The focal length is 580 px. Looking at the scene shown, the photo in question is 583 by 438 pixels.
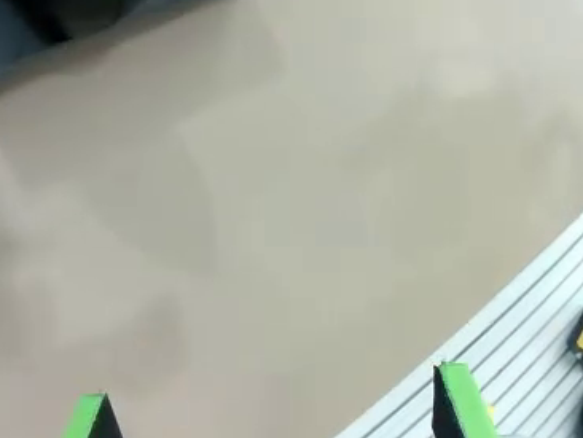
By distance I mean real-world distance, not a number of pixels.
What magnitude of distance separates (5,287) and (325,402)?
249 millimetres

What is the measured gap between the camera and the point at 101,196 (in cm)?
37.2

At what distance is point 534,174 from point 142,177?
0.385 meters

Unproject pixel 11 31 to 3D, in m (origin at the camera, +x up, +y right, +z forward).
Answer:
(0.109, -0.159, 0.293)

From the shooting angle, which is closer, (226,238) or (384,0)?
(226,238)

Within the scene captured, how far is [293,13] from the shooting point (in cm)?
44.6

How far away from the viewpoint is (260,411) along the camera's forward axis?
0.407 meters

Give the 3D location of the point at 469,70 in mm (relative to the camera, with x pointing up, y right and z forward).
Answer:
(141, 170, 523)

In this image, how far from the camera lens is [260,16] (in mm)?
433

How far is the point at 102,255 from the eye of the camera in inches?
14.53

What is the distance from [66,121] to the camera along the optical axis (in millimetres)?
365

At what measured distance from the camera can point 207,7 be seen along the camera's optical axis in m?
0.415

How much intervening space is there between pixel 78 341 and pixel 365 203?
0.794 feet

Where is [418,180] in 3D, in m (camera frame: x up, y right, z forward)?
(0.033, 0.108, 0.484)

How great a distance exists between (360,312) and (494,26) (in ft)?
1.069

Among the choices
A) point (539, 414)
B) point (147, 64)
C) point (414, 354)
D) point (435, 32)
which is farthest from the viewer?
point (539, 414)

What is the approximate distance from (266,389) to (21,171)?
9.11 inches

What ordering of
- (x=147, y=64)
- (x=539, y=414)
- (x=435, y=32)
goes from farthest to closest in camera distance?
(x=539, y=414), (x=435, y=32), (x=147, y=64)

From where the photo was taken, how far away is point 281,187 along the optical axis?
0.429 meters

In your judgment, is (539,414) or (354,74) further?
(539,414)

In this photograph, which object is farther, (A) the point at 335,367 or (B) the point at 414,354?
(B) the point at 414,354

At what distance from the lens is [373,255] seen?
1.507 ft

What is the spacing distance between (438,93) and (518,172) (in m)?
0.118
